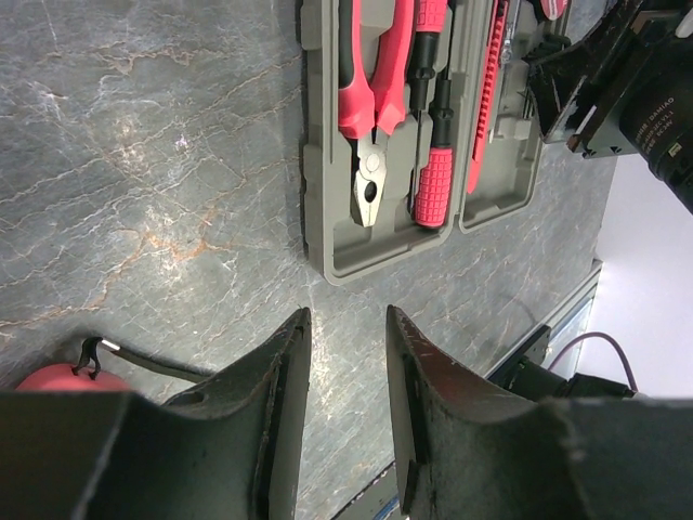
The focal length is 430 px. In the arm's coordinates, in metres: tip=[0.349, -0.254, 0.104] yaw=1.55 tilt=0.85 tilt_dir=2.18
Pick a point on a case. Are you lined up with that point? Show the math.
Case: pixel (348, 249)
Where the gripper would land if it went straight down: (220, 246)
Error right in the picture: about 0.079 m
Error up in the picture: about -0.021 m
Picture right, in the arm's axes = (cos(yaw), sin(yaw)) = (cos(1.55), sin(1.55)) = (0.021, 1.000)
Picture up, in the arm's axes = (-sin(yaw), cos(yaw)) = (-1.000, 0.021)
Move = error right * picture right + error up * picture up = 0.079 * (0.021, 1.000) + (-0.021) * (-1.000, 0.021) = (0.023, 0.079) m
New position = tip + move = (0.349, -0.254) + (0.023, 0.079) = (0.372, -0.175) m
Distance to move = sqrt(0.023^2 + 0.079^2) = 0.082 m
Lined up (within 0.02 m)? 0.082 >= 0.02, so no
